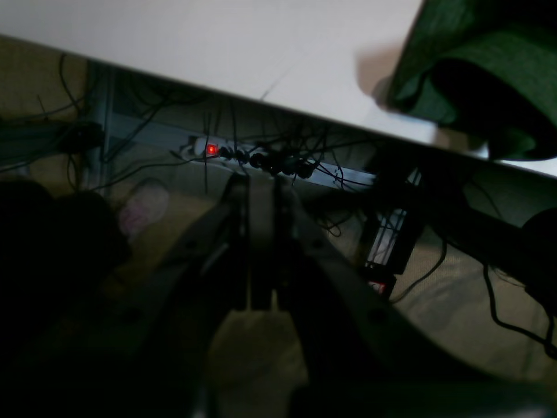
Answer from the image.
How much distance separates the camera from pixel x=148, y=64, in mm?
125 millimetres, roughly.

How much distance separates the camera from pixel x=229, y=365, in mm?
1073 millimetres, roughly.

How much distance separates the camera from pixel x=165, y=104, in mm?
779 millimetres, roughly.

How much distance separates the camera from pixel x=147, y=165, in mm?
827 millimetres, roughly.

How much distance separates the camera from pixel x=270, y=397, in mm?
1108 millimetres, roughly.

